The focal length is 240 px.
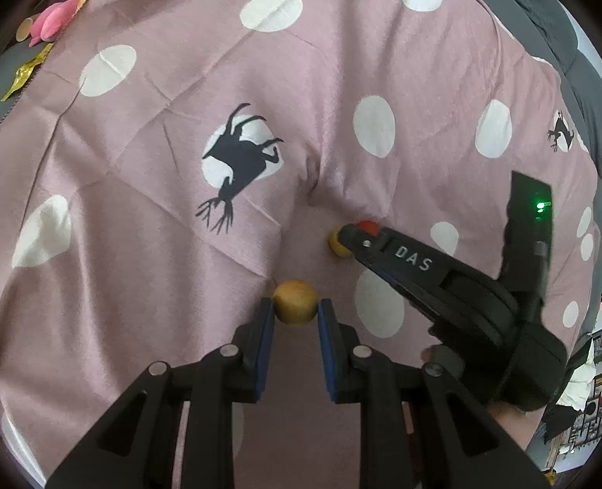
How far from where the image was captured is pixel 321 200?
209 millimetres

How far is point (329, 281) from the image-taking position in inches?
7.54

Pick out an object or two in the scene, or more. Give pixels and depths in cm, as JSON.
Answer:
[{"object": "pink spotted cloth", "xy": [142, 245], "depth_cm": 12.9}, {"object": "small yellow-brown round fruit", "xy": [295, 307], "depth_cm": 11.1}]

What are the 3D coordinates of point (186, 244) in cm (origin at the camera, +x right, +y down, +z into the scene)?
(-7.6, 0.0, 14.6)

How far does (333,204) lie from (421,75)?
18.3 centimetres

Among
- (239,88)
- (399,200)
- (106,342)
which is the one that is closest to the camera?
(106,342)

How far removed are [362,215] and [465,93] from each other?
0.195 metres

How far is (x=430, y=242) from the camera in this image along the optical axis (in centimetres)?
25.0

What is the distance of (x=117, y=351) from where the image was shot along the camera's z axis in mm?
91

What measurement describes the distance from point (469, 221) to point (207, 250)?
334mm

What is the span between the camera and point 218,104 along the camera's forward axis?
171mm

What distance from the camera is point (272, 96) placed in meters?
0.187

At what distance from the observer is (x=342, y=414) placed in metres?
0.144

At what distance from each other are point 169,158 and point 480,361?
22.6 centimetres

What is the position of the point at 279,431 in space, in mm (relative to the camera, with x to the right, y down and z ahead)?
(-13, 120, 119)

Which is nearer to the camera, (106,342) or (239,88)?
(106,342)

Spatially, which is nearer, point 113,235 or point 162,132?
point 113,235

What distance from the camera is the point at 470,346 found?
71 millimetres
